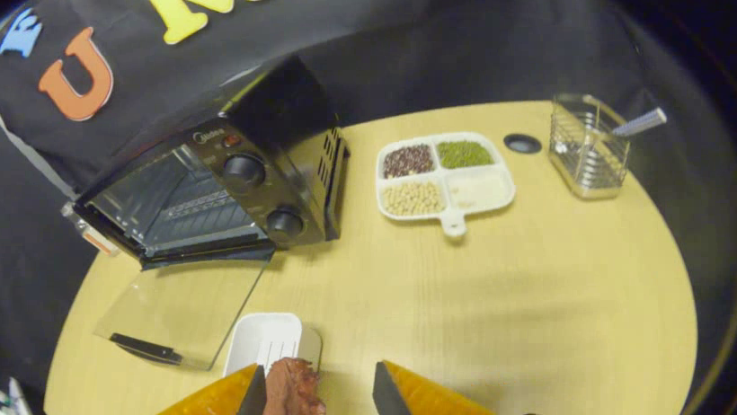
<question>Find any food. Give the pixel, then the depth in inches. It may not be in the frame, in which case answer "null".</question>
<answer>(291,401), 5.2 inches</answer>
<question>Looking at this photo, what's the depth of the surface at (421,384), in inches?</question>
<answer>~4.1 inches</answer>
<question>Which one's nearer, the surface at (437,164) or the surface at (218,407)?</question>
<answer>The surface at (218,407)</answer>
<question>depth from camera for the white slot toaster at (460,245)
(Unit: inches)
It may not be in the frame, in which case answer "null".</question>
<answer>null</answer>
